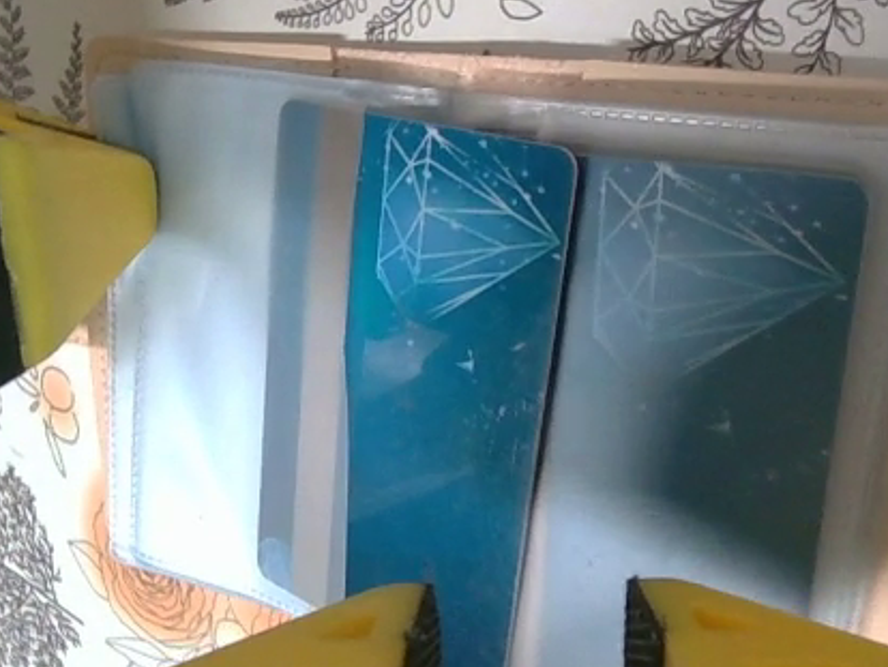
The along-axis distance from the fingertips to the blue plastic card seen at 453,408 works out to 38 mm.
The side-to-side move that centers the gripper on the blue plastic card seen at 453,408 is 11 mm left.
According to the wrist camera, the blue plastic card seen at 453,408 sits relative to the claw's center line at 4 mm up.
